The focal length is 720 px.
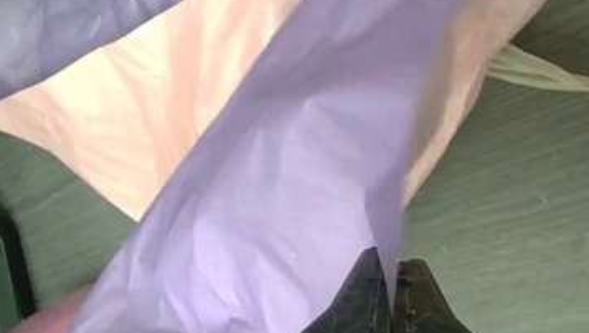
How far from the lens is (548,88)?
270 mm

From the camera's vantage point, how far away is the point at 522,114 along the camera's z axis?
0.923 ft

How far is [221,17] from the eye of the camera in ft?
1.057

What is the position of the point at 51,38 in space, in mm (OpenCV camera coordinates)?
(-130, -70, 419)

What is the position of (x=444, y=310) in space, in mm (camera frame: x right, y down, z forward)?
(23, 22, 106)

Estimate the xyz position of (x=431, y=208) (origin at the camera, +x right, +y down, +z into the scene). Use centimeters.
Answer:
(6.3, 1.9, 32.1)

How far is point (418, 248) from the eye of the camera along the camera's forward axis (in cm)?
33.2

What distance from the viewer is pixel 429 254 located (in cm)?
32.9

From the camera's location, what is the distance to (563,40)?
0.861 ft

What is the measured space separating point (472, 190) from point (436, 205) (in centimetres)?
2.1

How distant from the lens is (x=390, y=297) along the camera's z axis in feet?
0.382

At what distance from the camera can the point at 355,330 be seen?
3.85 inches

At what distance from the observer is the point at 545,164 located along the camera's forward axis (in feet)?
0.921
